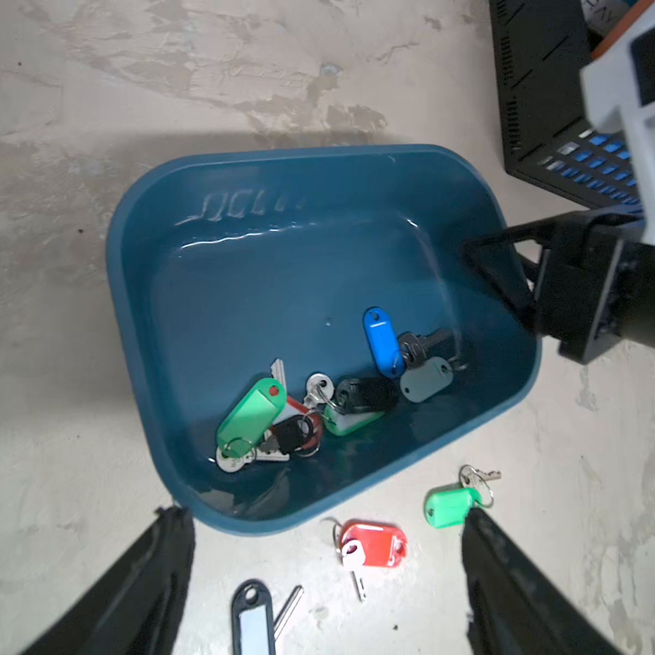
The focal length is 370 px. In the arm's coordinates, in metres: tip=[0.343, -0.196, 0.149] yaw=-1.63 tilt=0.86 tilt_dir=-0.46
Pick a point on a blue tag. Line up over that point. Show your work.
Blue tag: pixel (382, 339)
Spot straight below the gripper: (238, 482)
Error right in the picture ≈ 0.094 m
Error up in the picture ≈ 0.084 m
Picture right, in the arm's axes = (cos(yaw), sin(yaw)) = (cos(-1.63), sin(-1.63)) = (-0.059, -0.998)
Picture up, in the arm's axes = (-sin(yaw), cos(yaw)) = (0.998, -0.059)
Move = error right * picture right + error up * picture up = 0.094 * (-0.059, -0.998) + 0.084 * (0.998, -0.059) = (0.078, -0.099) m
Target = tip + move = (0.343, -0.196) + (0.078, -0.099) = (0.421, -0.295) m
Distance to move = sqrt(0.078^2 + (-0.099)^2) = 0.126 m
Lined up before the move (within 0.02 m)? 0.126 >= 0.02, so no
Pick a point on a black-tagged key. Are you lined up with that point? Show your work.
Black-tagged key: pixel (361, 394)
Spot straight below the gripper: (238, 482)
Error right in the picture ≈ 0.075 m
Error up in the picture ≈ 0.048 m
Picture right, in the arm's axes = (cos(yaw), sin(yaw)) = (cos(-1.63), sin(-1.63)) = (-0.059, -0.998)
Picture up, in the arm's axes = (-sin(yaw), cos(yaw)) = (0.998, -0.059)
Move = error right * picture right + error up * picture up = 0.075 * (-0.059, -0.998) + 0.048 * (0.998, -0.059) = (0.043, -0.078) m
Target = tip + move = (0.343, -0.196) + (0.043, -0.078) = (0.386, -0.274) m
Distance to move = sqrt(0.043^2 + (-0.078)^2) = 0.089 m
Lined up (within 0.02 m)? 0.089 >= 0.02, so no
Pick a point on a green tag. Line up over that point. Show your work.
Green tag: pixel (448, 506)
Spot straight below the gripper: (238, 482)
Error right in the picture ≈ 0.150 m
Error up in the picture ≈ -0.021 m
Picture right, in the arm's axes = (cos(yaw), sin(yaw)) = (cos(-1.63), sin(-1.63)) = (-0.059, -0.998)
Picture up, in the arm's axes = (-sin(yaw), cos(yaw)) = (0.998, -0.059)
Move = error right * picture right + error up * picture up = 0.150 * (-0.059, -0.998) + (-0.021) * (0.998, -0.059) = (-0.030, -0.148) m
Target = tip + move = (0.343, -0.196) + (-0.030, -0.148) = (0.313, -0.344) m
Distance to move = sqrt((-0.030)^2 + (-0.148)^2) = 0.151 m
Lined up before the move (within 0.02 m)? 0.151 >= 0.02, so no
